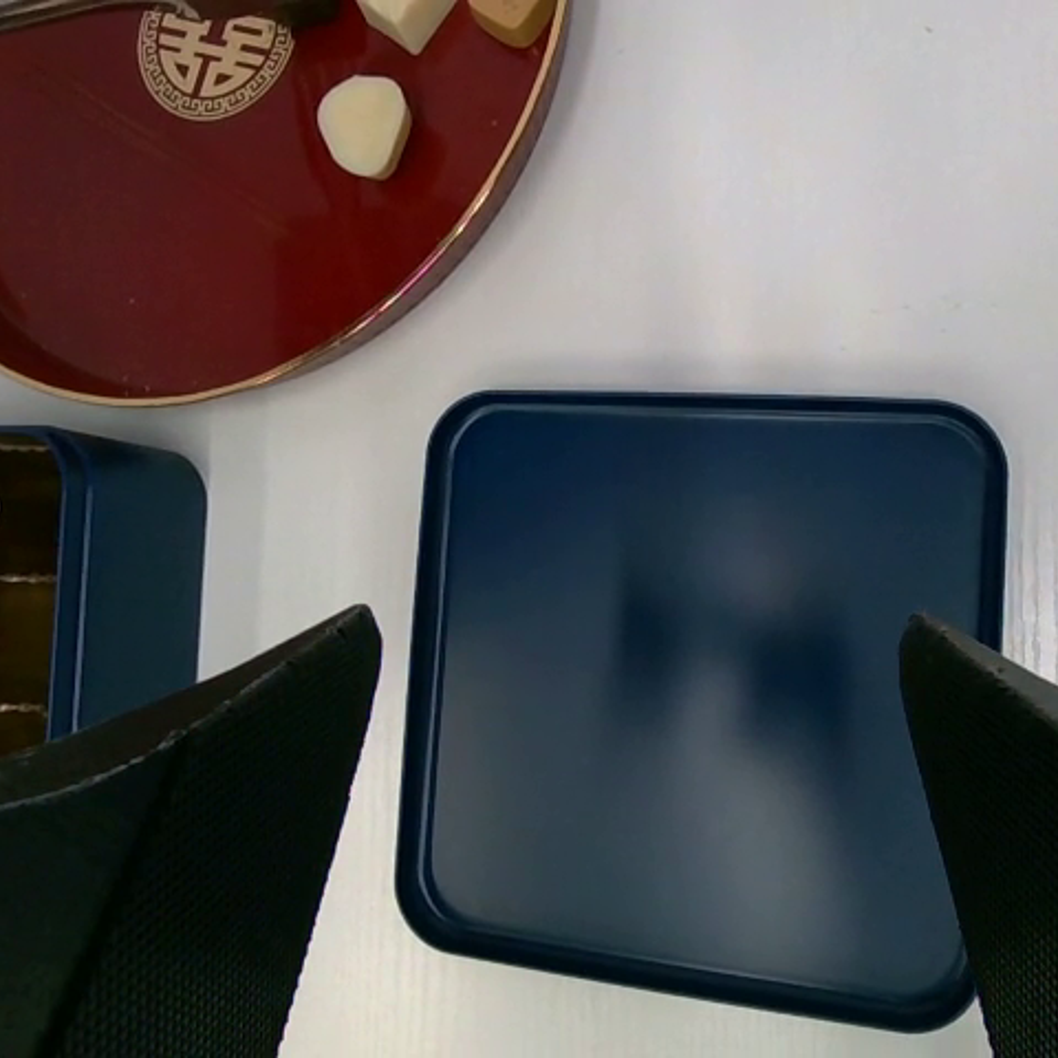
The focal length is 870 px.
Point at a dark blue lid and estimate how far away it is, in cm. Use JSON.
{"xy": [664, 787], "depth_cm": 27.7}
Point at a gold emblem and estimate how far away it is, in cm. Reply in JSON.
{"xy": [203, 67], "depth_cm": 32.9}
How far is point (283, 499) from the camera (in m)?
0.314
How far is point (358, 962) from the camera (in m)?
0.296
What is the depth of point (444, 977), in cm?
29.0
